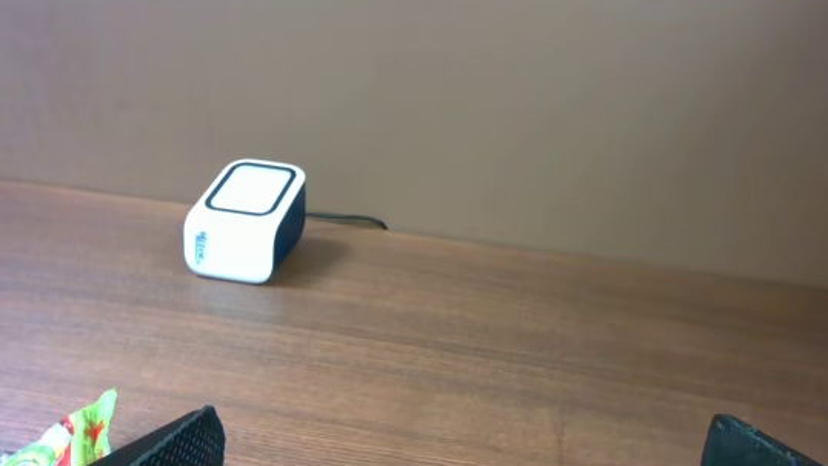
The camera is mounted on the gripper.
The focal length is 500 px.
Relative to the jaws, the side-to-side position of the gummy bag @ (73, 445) is 210 millimetres left.
The gummy bag lies ahead of the gripper tips, along the gripper axis, by 125 millimetres.
Looking through the wrist camera, the vertical separation between the gripper's forward line and the gummy bag is 132 millimetres down.
